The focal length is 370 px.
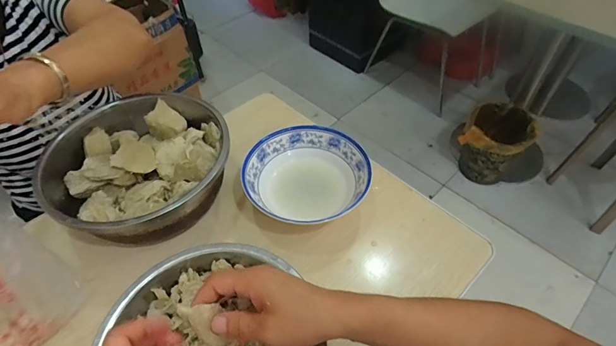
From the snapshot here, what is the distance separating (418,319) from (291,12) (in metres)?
2.647

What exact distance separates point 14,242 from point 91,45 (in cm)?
24.7

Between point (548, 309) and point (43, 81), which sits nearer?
point (43, 81)

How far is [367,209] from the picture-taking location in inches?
22.90

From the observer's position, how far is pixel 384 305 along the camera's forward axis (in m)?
0.325

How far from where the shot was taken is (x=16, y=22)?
2.021 ft

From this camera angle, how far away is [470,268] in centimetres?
51.8

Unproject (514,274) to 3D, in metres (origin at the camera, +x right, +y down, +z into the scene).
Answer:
(0.740, 0.364, 1.316)

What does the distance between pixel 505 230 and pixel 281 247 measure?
113.5 centimetres

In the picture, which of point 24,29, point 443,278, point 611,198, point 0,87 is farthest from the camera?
point 611,198

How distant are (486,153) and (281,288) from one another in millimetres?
1276

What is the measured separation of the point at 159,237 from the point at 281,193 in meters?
0.185

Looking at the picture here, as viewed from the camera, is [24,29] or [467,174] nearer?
[24,29]

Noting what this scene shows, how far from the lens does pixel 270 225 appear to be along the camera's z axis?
0.576m

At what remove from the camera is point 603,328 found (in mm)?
1254

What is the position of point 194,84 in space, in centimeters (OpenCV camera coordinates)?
(-50.3, -39.2, 162.0)

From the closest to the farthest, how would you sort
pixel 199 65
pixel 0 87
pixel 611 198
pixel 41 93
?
pixel 0 87 < pixel 41 93 < pixel 611 198 < pixel 199 65

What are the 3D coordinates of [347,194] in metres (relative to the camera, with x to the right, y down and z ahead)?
(0.061, 0.033, 0.569)

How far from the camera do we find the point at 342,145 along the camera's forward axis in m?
0.603

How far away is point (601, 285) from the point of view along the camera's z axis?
4.051ft

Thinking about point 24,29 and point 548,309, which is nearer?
point 24,29

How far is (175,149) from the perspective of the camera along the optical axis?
1.845 ft

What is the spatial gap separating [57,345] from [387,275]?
1.455ft
